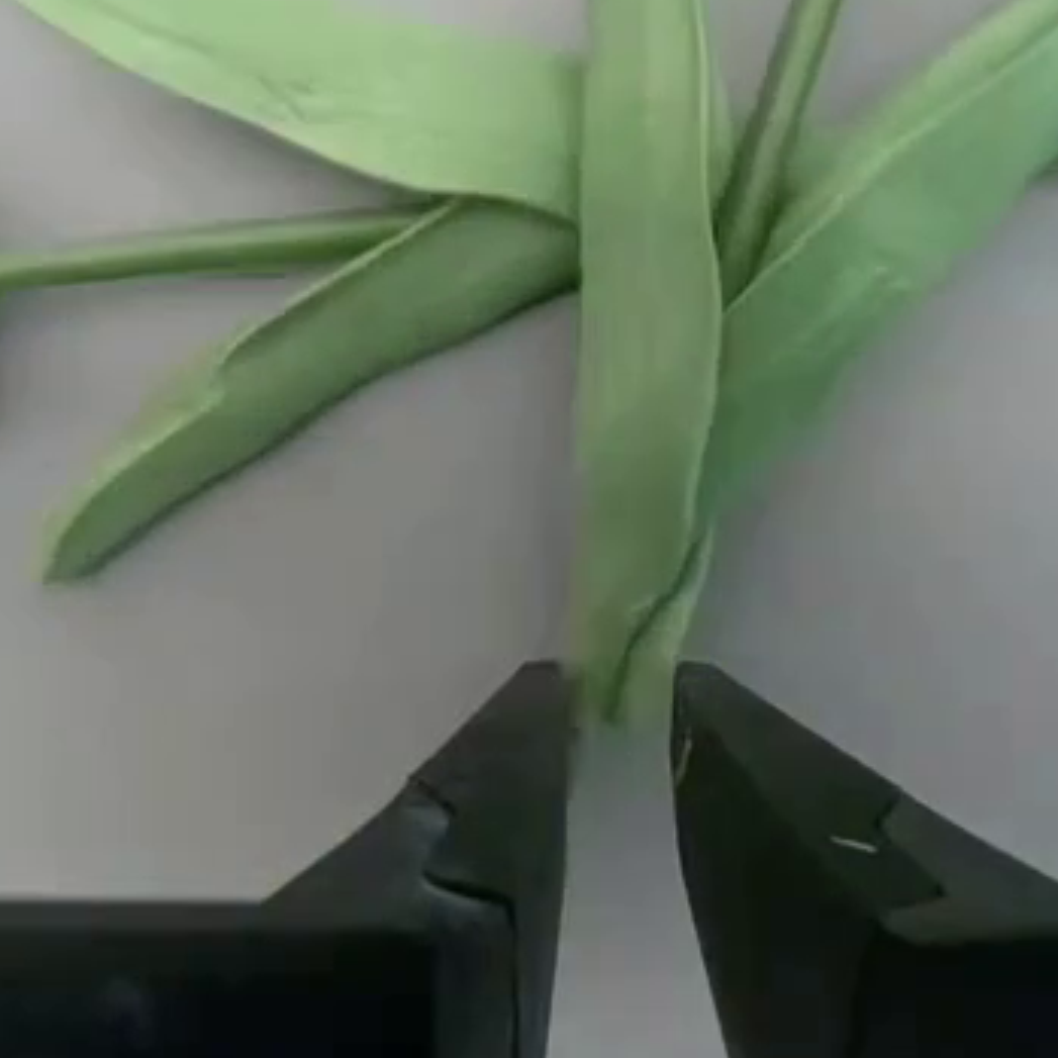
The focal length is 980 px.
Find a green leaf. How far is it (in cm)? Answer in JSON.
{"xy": [653, 292], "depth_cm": 10.1}
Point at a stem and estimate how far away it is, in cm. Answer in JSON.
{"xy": [295, 244], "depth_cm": 11.3}
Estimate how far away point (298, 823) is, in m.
0.136
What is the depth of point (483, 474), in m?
0.123
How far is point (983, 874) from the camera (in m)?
0.062
